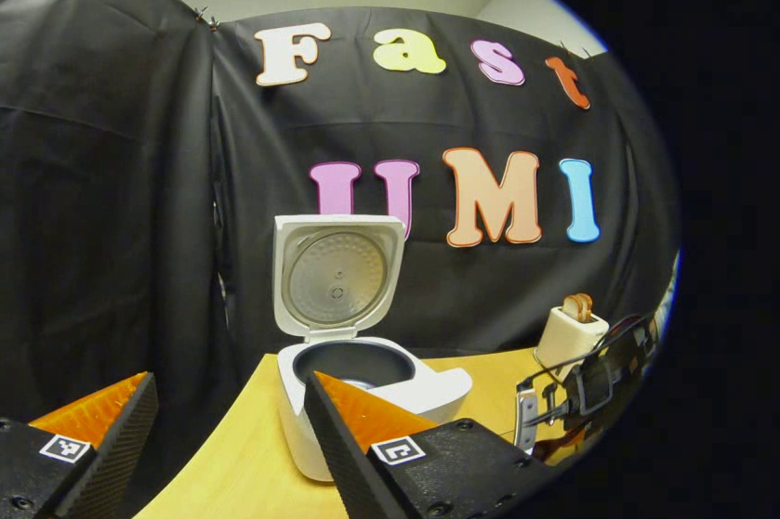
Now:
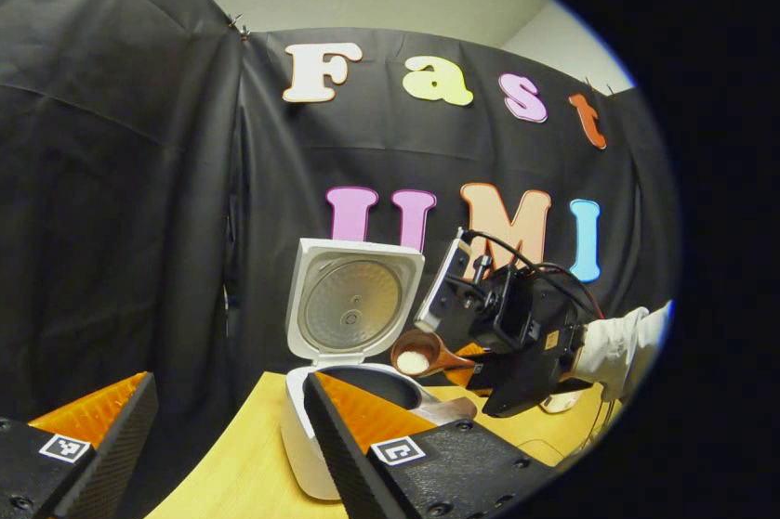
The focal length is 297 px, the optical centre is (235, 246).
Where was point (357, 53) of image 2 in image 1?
[325, 32]
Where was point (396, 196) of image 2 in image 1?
[379, 167]
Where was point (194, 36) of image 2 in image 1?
[160, 34]
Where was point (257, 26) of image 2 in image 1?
[224, 16]
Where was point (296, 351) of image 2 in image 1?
[285, 329]
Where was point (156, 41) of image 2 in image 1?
[120, 43]
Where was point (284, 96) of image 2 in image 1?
[258, 80]
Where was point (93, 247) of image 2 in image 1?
[81, 244]
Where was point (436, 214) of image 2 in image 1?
[421, 182]
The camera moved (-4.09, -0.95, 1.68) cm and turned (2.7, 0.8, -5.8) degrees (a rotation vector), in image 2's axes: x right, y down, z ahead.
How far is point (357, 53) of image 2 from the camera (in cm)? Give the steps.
In image 1: (325, 32)
Lens distortion: too large to triangulate
Depth by eye ≈ 75.1 cm
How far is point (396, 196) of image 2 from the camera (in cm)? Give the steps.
In image 1: (379, 167)
Lens distortion: too large to triangulate
Depth by eye ≈ 74.2 cm
